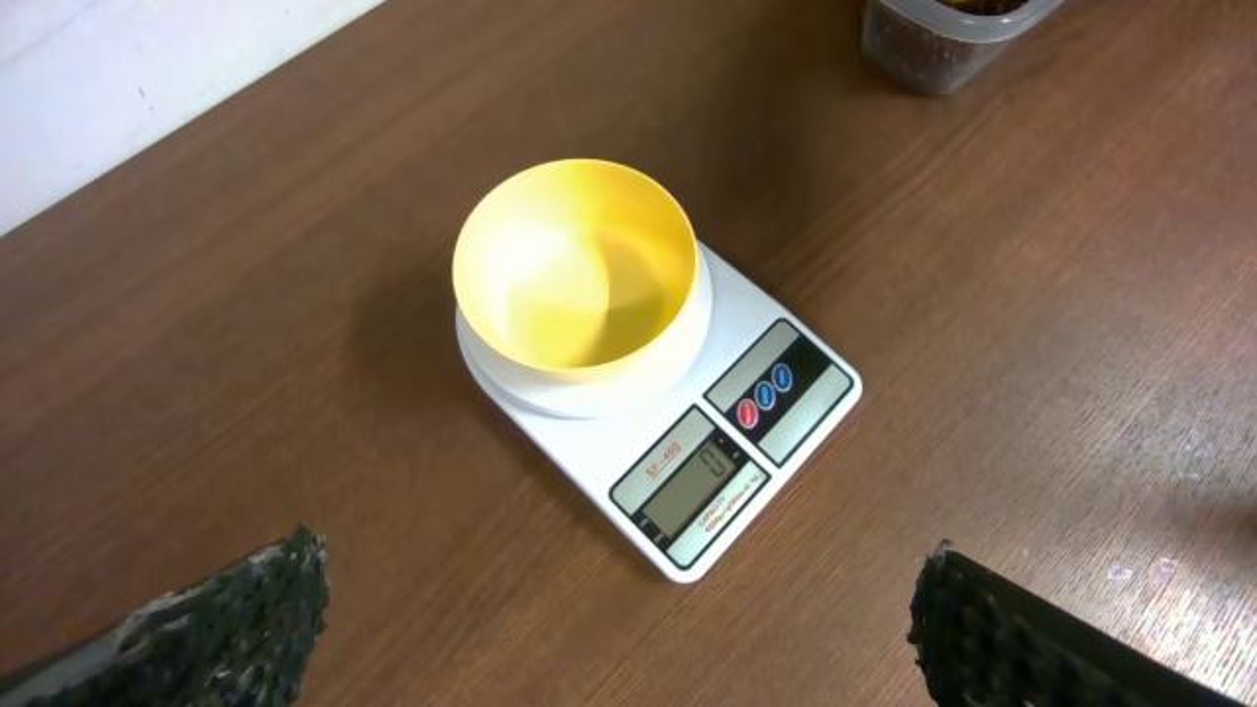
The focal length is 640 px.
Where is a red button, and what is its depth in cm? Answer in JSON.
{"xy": [749, 413], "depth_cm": 34.4}
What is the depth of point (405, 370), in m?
0.382
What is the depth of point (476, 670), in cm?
31.4
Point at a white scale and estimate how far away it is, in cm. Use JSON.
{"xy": [682, 462], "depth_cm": 33.3}
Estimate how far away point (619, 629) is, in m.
0.319
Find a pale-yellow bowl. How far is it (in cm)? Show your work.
Location: (578, 244)
Edges: (497, 188), (651, 342)
Span in pixels = √((651 - 497)² + (342 - 188)²) = 218 px
Physical span ≈ 11.2 cm
Distance from the camera = focal length × physical span / span in pixels = 640 × 11.2 / 218 = 32.9 cm
